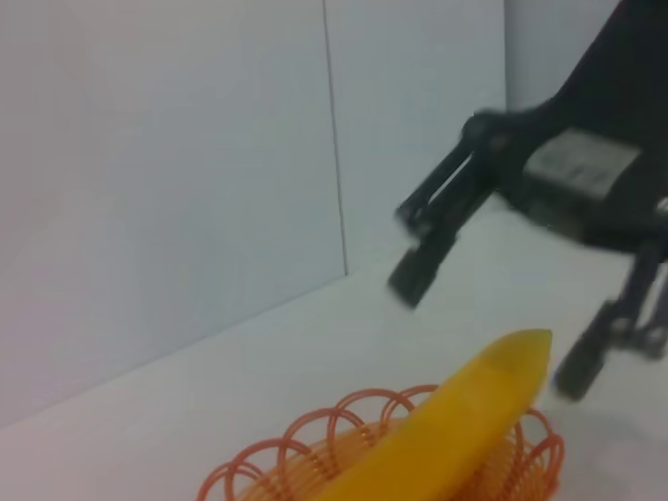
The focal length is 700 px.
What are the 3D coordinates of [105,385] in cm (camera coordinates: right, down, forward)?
(-16.6, 9.8, 50.7)

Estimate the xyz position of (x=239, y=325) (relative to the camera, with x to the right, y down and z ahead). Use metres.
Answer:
(-0.082, 0.065, 0.606)

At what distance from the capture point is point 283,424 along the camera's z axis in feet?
1.42

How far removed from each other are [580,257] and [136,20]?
0.48 meters

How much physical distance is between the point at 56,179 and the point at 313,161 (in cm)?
25.8

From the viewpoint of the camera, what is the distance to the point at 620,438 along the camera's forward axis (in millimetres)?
392

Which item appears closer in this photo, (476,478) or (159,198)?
(476,478)

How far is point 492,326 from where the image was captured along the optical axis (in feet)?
1.84

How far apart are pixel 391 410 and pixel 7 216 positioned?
0.27m

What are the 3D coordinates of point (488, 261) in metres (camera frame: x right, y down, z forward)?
(0.161, 0.011, 0.740)

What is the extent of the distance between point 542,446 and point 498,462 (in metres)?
0.03

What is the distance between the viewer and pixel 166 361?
0.54 metres

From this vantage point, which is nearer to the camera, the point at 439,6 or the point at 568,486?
the point at 568,486

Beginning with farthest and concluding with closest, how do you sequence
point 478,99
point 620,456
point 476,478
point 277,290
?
point 478,99 → point 277,290 → point 620,456 → point 476,478

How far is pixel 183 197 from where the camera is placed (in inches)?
21.41

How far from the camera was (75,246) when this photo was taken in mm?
478

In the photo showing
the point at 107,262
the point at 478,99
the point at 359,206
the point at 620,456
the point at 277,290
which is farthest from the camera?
the point at 478,99

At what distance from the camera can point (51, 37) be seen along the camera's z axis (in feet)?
1.46

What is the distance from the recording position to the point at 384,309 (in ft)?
2.03

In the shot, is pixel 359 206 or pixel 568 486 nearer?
pixel 568 486

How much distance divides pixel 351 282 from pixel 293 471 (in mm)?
389

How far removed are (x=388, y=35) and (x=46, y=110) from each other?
1.269 feet

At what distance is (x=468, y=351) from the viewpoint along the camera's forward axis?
1.704 ft
